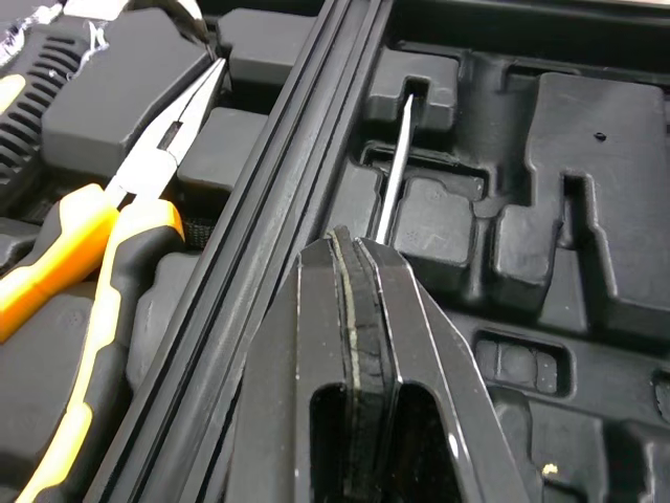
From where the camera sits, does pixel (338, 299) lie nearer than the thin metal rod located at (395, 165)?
Yes
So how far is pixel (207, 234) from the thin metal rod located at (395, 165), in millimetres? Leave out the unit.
60
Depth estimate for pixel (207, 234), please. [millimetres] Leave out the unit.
122
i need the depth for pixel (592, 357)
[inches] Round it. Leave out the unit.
4
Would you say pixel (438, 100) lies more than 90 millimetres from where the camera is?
Yes
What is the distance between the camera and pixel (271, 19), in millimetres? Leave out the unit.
151
